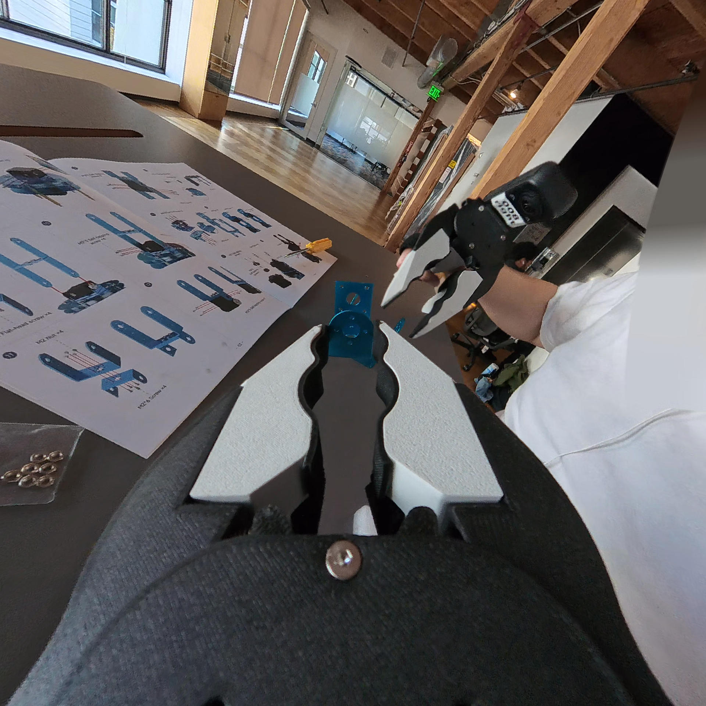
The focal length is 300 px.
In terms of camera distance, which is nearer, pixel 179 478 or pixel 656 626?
pixel 179 478

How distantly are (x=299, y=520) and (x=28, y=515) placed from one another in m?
0.119

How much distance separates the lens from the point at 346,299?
0.176 m

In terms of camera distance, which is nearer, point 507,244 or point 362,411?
point 362,411

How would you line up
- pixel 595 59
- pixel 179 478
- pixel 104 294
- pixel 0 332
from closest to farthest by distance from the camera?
pixel 179 478
pixel 0 332
pixel 104 294
pixel 595 59

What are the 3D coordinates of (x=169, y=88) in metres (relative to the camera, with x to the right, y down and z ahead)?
(-2.828, -4.068, 4.561)

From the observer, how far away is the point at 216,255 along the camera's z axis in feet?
1.076

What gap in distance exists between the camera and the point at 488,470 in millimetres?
69

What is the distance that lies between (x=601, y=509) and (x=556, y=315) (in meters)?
0.266

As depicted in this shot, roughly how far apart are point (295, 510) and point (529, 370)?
313.3cm

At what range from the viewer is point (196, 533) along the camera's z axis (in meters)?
0.057

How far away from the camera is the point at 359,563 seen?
5.0cm

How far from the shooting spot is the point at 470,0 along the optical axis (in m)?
4.214

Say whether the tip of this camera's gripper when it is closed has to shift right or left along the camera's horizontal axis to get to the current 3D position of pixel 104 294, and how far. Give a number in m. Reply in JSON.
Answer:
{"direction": "left", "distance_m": 0.180}

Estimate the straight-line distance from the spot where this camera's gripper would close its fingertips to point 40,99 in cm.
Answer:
58.2

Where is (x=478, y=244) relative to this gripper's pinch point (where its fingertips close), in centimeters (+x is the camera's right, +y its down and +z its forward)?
(13.6, -10.2, 16.5)

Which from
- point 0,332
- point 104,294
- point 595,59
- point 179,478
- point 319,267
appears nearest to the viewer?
point 179,478

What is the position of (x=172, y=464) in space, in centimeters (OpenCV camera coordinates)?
(-4.3, 2.7, 7.1)

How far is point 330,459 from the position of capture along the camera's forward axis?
21.6 centimetres

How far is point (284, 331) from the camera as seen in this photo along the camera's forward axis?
0.964 feet

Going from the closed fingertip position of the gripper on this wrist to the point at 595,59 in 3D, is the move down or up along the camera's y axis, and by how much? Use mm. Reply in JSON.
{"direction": "up", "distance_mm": 1723}

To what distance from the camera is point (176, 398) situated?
191mm

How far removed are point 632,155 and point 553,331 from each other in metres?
5.412

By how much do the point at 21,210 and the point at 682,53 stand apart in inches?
222.62

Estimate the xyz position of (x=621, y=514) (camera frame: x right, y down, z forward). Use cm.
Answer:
(18.7, 11.3, 20.6)

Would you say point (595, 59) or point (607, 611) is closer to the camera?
point (607, 611)

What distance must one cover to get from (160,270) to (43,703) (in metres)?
0.273
